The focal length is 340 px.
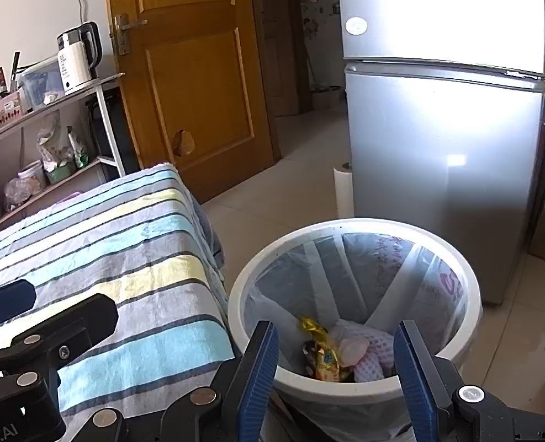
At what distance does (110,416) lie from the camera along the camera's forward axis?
68 mm

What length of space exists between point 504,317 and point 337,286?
618 millimetres

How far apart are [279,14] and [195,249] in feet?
9.719

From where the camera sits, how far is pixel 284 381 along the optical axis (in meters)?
0.231

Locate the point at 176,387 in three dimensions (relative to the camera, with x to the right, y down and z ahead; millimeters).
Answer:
(-66, 105, 195)

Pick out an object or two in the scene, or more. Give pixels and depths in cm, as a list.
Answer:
- silver fridge (446, 97): 60.6 cm
- white round bin (247, 273): 35.7 cm
- brown door (186, 31): 134.0 cm
- kettle (78, 55): 95.2 cm

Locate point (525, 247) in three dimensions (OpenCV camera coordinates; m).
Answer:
(0.835, 0.075, 0.902)

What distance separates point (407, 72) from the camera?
0.651m

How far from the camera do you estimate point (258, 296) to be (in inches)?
14.26

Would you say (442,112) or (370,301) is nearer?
(370,301)

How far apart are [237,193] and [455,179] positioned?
3.847 ft

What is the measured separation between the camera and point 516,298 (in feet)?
2.490

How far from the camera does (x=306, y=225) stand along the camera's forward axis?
1.322 m

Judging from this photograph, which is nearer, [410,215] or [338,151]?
[410,215]

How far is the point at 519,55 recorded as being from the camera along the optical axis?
1.506ft

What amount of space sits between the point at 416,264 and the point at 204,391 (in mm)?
339

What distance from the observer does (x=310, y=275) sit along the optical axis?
417 mm
